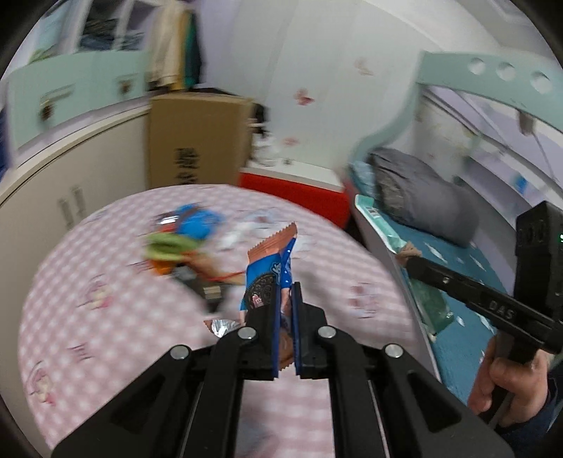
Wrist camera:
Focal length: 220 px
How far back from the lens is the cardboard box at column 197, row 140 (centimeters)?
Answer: Approx. 81 centimeters.
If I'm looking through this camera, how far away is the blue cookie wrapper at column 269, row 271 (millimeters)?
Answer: Approx. 127 millimeters.
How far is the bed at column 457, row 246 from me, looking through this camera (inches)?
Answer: Approx. 47 inches.
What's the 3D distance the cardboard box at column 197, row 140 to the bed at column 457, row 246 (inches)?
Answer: Approx. 68 inches.
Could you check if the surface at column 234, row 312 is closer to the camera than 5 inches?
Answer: No.
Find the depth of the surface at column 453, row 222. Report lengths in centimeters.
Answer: Approx. 109 centimeters.
